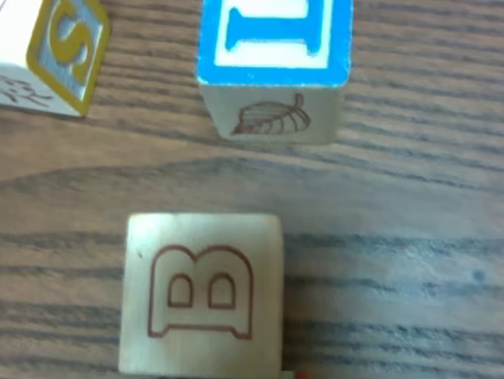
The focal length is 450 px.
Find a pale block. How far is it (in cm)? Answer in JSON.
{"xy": [203, 265], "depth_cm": 8.3}
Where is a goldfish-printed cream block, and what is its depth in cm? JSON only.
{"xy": [17, 42], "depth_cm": 9.8}
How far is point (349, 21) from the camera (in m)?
0.086
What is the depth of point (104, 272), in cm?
11.7
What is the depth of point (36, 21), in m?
0.098
